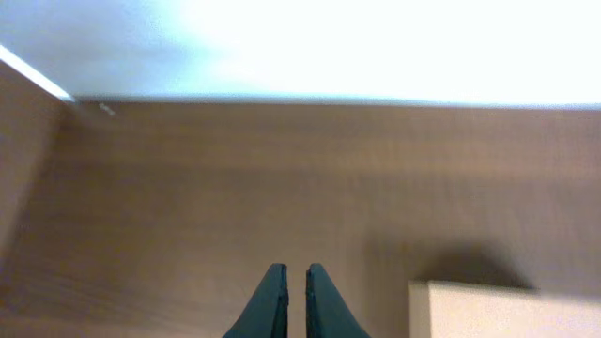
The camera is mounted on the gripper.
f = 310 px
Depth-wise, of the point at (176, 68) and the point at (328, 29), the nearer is the point at (328, 29).
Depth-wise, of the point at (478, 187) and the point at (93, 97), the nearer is the point at (478, 187).
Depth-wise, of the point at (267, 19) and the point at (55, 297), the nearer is the point at (267, 19).
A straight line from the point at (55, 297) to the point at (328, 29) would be 62.5cm long.
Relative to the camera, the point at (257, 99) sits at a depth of 62.0cm.
